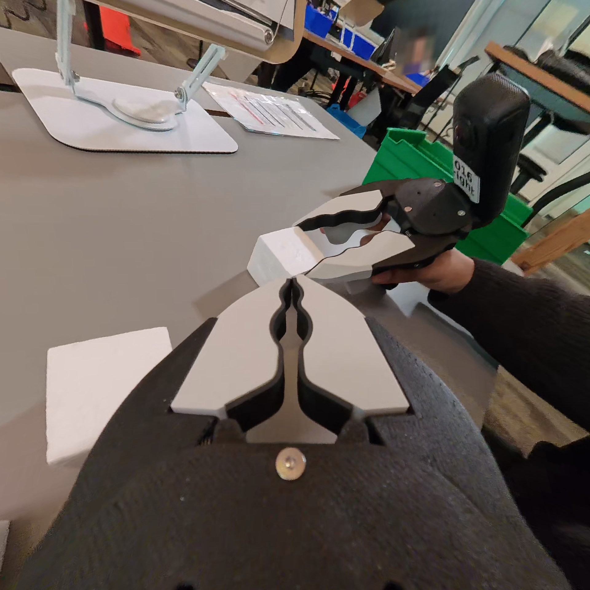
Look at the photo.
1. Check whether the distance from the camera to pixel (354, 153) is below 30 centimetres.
no
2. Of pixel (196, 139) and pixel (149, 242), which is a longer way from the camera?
pixel (196, 139)
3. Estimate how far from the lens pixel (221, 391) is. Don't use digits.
seven centimetres
